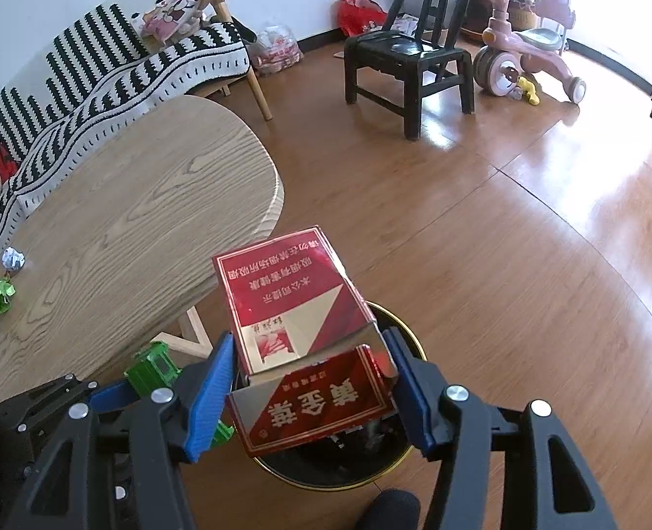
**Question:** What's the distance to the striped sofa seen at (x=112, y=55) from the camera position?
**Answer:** about 88.9 centimetres

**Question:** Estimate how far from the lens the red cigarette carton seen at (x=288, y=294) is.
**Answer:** about 12.1 centimetres

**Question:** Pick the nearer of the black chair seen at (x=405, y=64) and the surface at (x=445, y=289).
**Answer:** the surface at (x=445, y=289)

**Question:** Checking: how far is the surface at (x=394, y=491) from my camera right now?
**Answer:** about 40.1 centimetres

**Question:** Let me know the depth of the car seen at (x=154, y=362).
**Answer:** about 14.1 centimetres

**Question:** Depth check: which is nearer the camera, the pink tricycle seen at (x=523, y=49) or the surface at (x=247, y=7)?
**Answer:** the pink tricycle seen at (x=523, y=49)

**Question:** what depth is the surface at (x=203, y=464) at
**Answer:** about 50.5 centimetres

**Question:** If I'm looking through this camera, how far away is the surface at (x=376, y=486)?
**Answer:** about 43.8 centimetres

